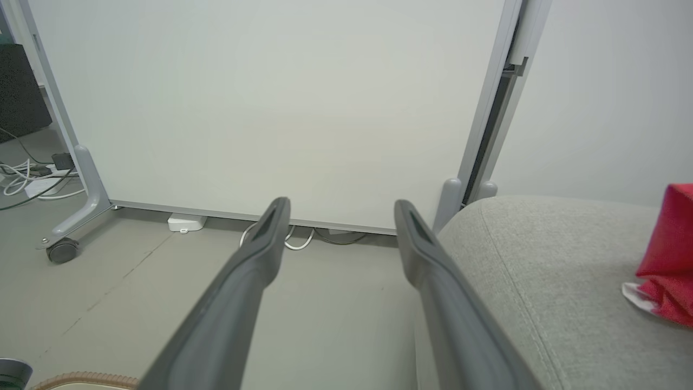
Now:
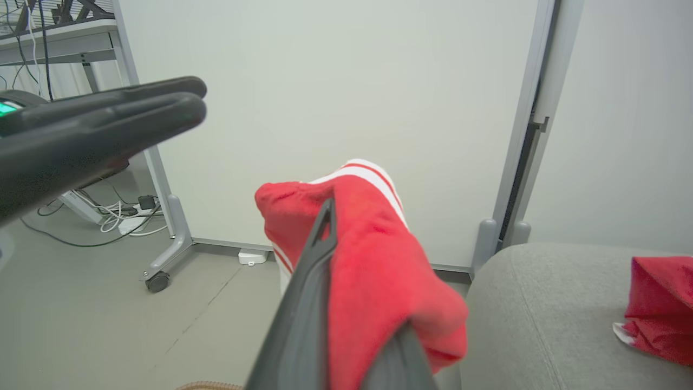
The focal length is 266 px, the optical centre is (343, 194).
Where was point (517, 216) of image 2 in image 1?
[483, 176]
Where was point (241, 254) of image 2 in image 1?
[172, 220]
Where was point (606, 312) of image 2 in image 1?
[608, 270]
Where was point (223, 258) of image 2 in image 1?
[151, 224]
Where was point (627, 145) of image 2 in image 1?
[607, 97]
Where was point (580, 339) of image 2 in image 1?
[580, 306]
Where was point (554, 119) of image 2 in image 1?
[533, 60]
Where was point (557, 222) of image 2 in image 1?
[525, 183]
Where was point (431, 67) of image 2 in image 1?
out of view
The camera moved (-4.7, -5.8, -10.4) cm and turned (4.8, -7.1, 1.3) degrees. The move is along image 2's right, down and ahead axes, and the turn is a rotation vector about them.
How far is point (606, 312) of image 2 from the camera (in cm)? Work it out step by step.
Same point in image 1: (608, 270)
Lens distortion: too large to triangulate
Estimated depth ~ 27.9 cm
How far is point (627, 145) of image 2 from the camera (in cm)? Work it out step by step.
Same point in image 1: (607, 97)
Lens distortion: too large to triangulate
Estimated depth ~ 54.1 cm
